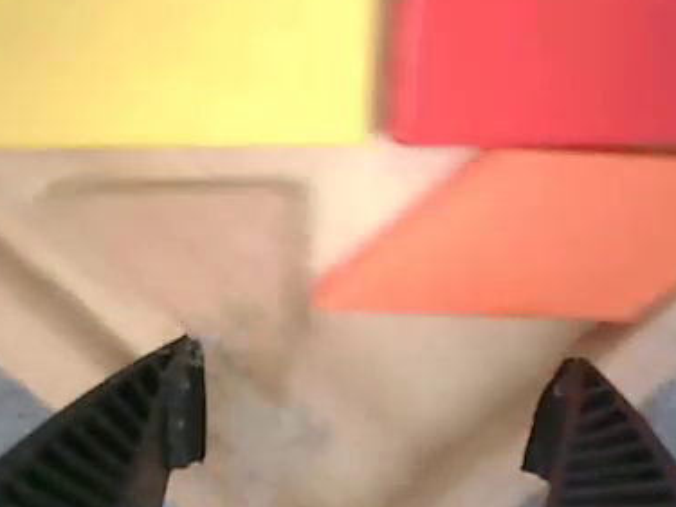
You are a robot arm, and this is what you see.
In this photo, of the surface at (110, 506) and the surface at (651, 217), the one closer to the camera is the surface at (110, 506).
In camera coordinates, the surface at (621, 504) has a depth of 9.5 cm.
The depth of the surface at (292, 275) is 12.4 cm.
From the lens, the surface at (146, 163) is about 11.5 cm away.
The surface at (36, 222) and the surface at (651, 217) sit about 8.9 cm from each other.
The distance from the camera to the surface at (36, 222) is 11.5 cm.
